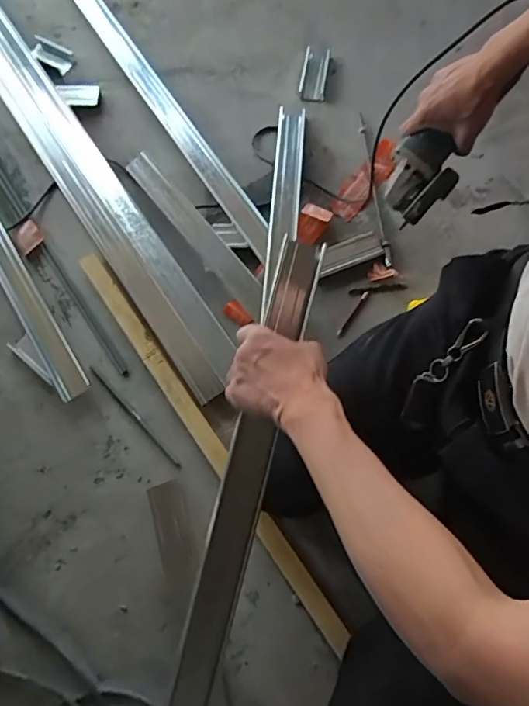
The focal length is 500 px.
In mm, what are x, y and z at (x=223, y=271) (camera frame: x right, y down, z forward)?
(-71, -143, 872)

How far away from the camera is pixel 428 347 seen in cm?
55.0

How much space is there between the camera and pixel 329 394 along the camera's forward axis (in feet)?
1.533

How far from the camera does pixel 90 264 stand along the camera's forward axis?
866mm

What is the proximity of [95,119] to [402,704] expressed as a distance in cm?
108.4

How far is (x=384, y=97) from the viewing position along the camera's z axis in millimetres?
943

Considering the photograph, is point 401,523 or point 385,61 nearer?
point 401,523

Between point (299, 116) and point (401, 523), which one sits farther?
point (299, 116)

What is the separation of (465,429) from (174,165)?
30.24 inches

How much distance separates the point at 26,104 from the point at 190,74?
40.0 cm

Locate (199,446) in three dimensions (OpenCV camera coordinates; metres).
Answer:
(-0.102, 0.147, 0.783)

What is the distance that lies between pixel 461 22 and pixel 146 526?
113.7 centimetres

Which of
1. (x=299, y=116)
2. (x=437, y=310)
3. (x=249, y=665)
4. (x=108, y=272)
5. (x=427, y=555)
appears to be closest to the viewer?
(x=427, y=555)

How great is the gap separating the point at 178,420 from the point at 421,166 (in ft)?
1.687

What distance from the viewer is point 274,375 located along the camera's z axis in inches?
19.66

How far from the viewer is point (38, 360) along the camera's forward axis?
2.772ft

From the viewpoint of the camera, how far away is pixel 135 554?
0.739 metres

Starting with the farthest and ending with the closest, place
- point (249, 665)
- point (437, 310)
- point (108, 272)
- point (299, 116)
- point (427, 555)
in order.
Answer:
point (299, 116), point (108, 272), point (249, 665), point (437, 310), point (427, 555)

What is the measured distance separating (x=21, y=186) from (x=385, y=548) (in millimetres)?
930

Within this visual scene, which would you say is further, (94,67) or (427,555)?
(94,67)

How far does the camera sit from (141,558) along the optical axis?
735mm

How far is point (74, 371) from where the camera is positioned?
2.696ft

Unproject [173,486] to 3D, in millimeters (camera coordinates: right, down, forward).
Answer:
(-136, 198, 741)
